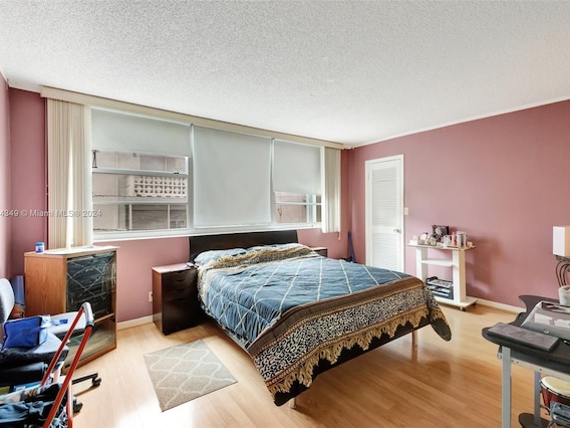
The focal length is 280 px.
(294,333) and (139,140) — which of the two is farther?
(139,140)

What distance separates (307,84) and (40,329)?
286 cm

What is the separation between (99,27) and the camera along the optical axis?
1.90 meters

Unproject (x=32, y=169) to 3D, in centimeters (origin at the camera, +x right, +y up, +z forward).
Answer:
(-248, 44, 284)

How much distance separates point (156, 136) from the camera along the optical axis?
11.5 feet

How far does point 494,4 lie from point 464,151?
261 cm

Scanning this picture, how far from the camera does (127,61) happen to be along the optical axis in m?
2.32

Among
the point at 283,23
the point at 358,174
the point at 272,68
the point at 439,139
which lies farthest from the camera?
the point at 358,174

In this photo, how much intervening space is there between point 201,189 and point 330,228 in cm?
246

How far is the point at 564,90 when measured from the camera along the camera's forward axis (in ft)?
9.42

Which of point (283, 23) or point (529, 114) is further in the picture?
point (529, 114)

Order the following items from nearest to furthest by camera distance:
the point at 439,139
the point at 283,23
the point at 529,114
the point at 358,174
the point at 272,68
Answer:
1. the point at 283,23
2. the point at 272,68
3. the point at 529,114
4. the point at 439,139
5. the point at 358,174

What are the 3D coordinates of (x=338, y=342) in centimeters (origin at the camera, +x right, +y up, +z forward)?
(39, -92, 201)

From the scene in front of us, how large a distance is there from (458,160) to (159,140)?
4.06 m

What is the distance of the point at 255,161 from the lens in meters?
4.36

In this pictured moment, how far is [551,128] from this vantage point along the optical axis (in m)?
3.14

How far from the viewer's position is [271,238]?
14.4 feet

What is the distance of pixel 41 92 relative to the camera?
2.79 metres

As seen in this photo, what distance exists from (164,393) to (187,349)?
66cm

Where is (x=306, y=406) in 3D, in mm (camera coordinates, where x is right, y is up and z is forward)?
(151, -1322, 1927)

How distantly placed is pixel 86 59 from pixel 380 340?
3280 millimetres

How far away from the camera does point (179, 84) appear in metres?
2.75

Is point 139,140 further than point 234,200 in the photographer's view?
No
